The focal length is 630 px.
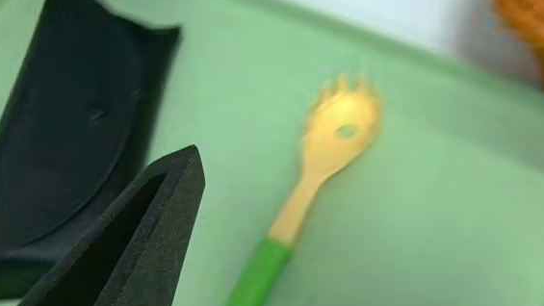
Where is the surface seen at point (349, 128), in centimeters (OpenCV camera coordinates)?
(4.2, -1.3, 33.1)

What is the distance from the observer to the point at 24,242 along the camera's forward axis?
292mm

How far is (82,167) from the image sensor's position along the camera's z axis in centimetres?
31.1

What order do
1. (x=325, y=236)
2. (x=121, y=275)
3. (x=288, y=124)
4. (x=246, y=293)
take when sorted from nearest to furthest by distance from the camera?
1. (x=121, y=275)
2. (x=246, y=293)
3. (x=325, y=236)
4. (x=288, y=124)

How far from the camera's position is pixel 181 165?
0.113m

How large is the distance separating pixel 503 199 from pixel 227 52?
0.597 ft

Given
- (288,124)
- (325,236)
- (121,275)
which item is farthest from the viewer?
(288,124)

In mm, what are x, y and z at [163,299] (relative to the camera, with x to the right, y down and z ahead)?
(-17, 23, 101)

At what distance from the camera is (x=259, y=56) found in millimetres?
377

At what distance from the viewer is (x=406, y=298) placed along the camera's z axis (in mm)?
283

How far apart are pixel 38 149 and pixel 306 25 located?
163 mm

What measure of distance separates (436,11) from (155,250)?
0.323 metres

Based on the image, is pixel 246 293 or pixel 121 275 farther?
pixel 246 293

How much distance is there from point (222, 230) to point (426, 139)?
0.116 m

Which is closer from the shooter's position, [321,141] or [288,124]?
[321,141]

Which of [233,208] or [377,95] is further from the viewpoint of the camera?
[377,95]

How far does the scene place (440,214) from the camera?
0.996ft

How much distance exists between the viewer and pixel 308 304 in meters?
0.291

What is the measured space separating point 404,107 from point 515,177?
0.073m

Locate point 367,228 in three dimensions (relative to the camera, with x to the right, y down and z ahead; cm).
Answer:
(4.8, 3.8, 30.7)

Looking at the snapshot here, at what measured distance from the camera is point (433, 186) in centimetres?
31.3

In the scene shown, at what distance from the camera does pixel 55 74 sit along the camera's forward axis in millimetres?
339

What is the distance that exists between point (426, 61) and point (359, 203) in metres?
0.095
